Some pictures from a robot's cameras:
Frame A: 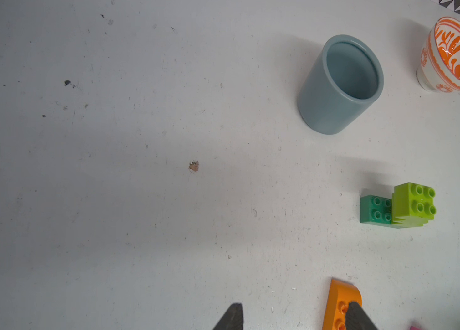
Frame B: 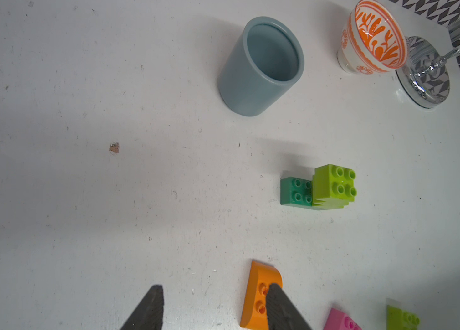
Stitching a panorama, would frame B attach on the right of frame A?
yes
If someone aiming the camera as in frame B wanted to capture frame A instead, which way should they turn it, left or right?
left
